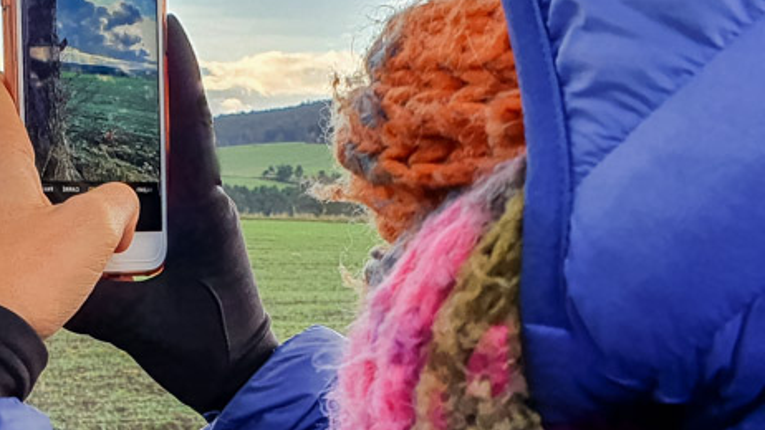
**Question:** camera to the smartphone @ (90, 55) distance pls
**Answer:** 23.1in

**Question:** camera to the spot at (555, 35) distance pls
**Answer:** 13.3in

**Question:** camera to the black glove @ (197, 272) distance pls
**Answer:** 25.6in

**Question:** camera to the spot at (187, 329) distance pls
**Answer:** 25.3in

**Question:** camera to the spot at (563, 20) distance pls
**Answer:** 13.2in

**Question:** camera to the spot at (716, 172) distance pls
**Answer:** 12.5in

